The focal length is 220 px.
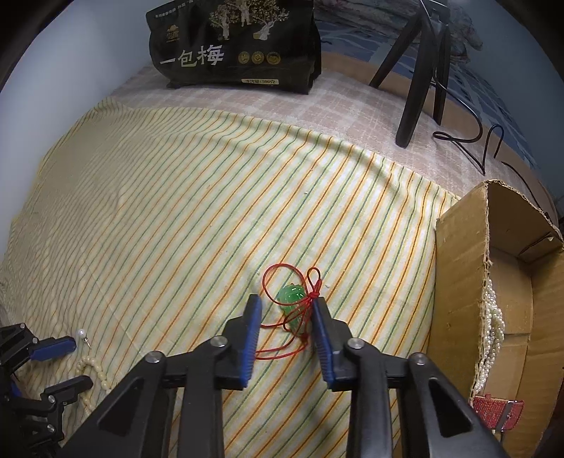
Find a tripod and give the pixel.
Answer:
[419,78]

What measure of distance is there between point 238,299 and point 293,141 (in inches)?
5.24

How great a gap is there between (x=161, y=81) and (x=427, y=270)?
0.453 metres

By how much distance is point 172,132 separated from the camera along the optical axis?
0.183 meters

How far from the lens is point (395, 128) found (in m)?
0.190

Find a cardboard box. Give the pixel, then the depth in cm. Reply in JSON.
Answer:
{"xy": [458, 282], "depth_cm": 8.9}

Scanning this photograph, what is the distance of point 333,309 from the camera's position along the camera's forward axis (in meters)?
0.122

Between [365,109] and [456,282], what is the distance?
20.7cm

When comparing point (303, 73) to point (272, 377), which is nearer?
point (272, 377)

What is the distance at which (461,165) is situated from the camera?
0.568 ft

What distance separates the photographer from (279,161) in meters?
0.162

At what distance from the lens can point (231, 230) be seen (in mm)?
142

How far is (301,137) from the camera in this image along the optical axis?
0.560 feet

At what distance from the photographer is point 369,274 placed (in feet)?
0.425

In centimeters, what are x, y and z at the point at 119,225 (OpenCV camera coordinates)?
(-14.1, -1.7, 14.8)

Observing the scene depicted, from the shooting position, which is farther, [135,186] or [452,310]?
[135,186]

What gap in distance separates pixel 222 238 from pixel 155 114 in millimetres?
205

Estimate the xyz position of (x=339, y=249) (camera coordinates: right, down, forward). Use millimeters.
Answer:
(36, 3, 136)

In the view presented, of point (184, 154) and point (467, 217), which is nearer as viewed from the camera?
point (467, 217)

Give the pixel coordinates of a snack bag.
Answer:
(235, 46)
